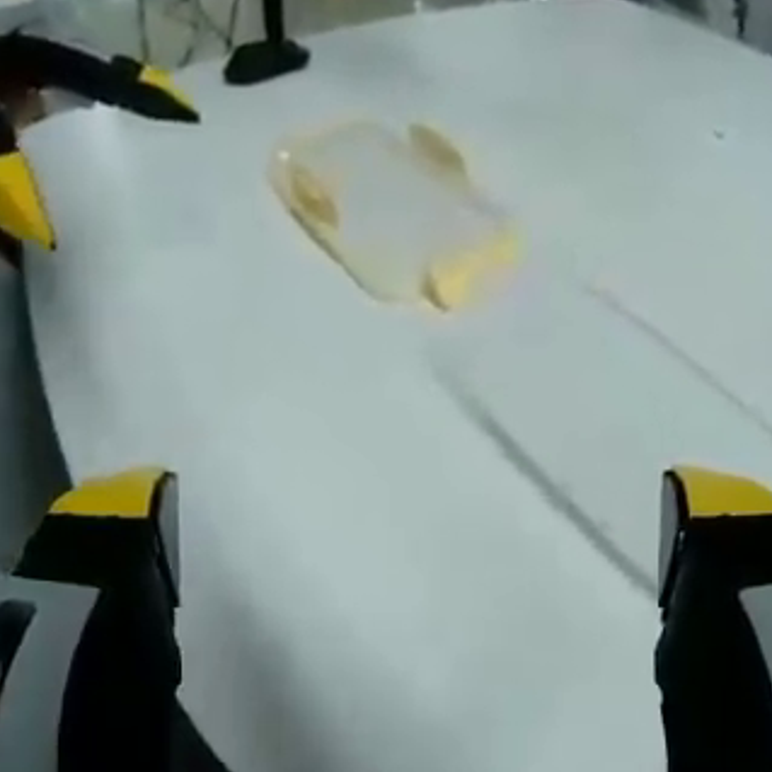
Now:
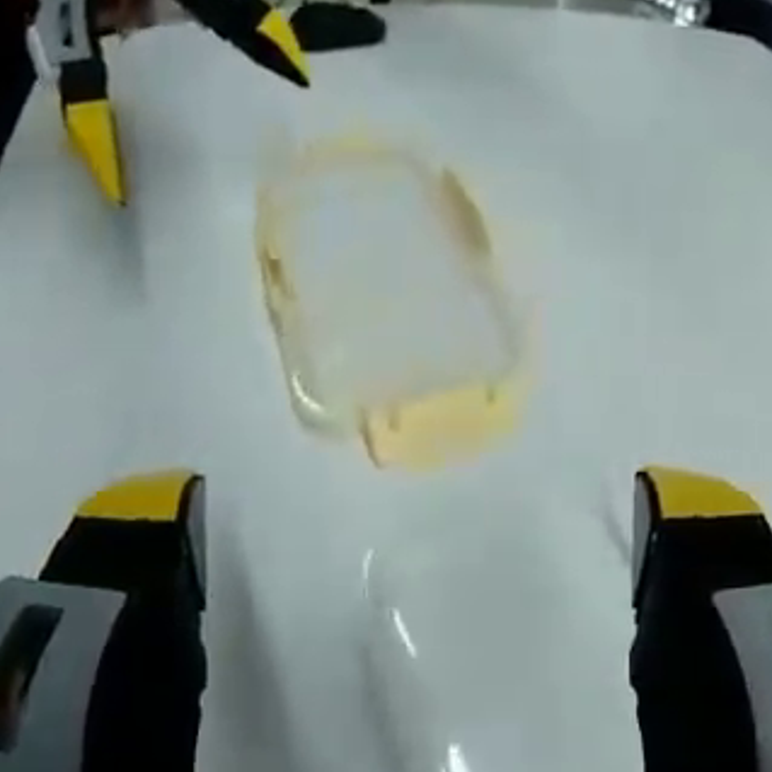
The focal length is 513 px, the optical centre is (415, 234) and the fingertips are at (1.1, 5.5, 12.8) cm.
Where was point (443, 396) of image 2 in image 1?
[474, 254]
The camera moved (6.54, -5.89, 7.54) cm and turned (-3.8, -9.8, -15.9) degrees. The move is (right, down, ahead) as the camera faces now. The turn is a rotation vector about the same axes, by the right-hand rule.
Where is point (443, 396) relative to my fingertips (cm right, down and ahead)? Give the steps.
In image 1: (474, 254)
Lens distortion: small
Without the rotation = (474, 254) rotated by (3.8, 9.8, 15.9) degrees = (561, 249)
Shift in y = 249 - 396 = -147 px
Pixels from centre = 249 - 234 = 15 px
Depth = (focal length * move down - pixels from centre * move ahead) / shift = (513 * (-5.89) - 15 * 7.54) / (-147) = (-3021.57 - 113.1) / (-147) = -3134.67 / (-147) = 21.3 cm
Right of the camera ≈ 1.2 cm
Down from the camera ≈ 7.0 cm
From the fingertips = (right, down, depth) - fingertips = (1.2, 7.0, 21.3) - (1.1, 5.5, 12.8) = (0.1, 1.5, 8.5) cm
Between the fingers? no
